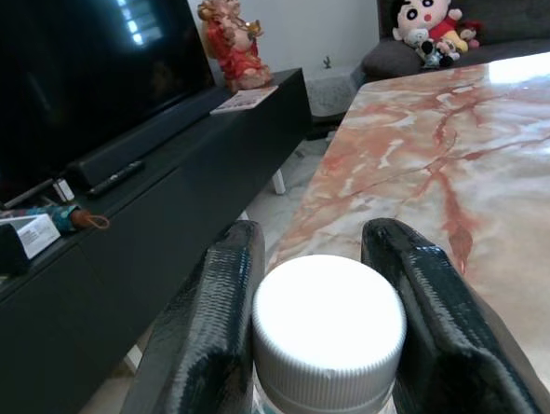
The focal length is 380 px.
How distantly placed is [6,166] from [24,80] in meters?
0.190

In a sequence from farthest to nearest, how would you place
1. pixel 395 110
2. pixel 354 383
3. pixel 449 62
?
1. pixel 449 62
2. pixel 395 110
3. pixel 354 383

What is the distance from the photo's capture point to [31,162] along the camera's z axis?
856mm

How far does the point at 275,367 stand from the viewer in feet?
0.206

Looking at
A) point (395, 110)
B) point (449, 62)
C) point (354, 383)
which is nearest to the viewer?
point (354, 383)

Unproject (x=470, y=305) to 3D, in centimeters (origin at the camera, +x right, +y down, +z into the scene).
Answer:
(3.1, 1.6, 6.0)

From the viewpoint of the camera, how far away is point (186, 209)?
980 mm

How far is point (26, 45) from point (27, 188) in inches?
12.28

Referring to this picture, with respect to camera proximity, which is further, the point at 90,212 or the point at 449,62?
the point at 449,62

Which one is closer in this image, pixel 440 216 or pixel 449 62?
pixel 440 216

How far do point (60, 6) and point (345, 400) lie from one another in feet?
3.599

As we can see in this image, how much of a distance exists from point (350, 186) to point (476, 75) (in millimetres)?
368

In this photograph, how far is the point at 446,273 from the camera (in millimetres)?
66

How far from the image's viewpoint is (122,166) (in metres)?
0.956

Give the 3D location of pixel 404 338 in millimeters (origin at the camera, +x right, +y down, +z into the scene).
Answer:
(22, 22, 64)

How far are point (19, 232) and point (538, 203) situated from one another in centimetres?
80.8

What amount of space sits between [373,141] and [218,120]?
0.806 m

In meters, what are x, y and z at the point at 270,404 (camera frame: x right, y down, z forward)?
(-0.001, 0.035, 0.068)

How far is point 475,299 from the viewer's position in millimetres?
61

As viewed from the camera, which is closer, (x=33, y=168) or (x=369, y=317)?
(x=369, y=317)

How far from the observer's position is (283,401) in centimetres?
6.5

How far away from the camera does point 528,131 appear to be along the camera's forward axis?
392 mm

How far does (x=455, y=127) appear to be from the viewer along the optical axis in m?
0.444
